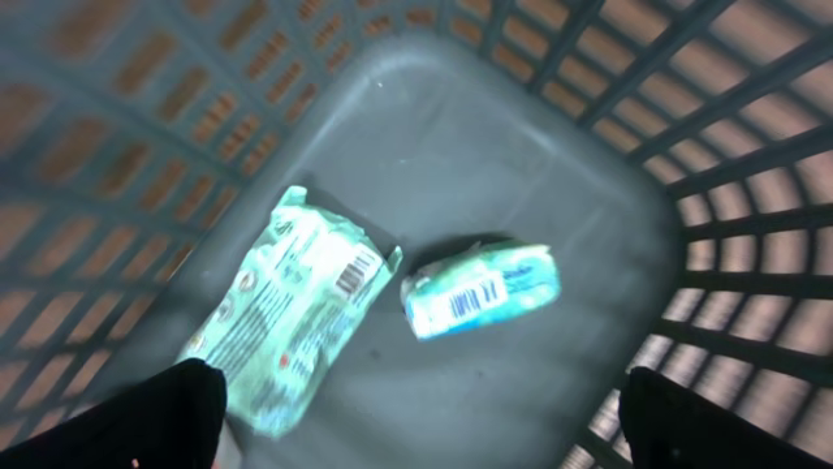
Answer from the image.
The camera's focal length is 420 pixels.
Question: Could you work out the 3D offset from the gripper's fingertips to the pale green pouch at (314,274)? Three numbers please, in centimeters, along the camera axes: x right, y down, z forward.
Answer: (-5.4, -1.3, 13.0)

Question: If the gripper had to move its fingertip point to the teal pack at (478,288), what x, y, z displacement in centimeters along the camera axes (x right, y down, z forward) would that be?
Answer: (2.9, -0.9, 10.6)

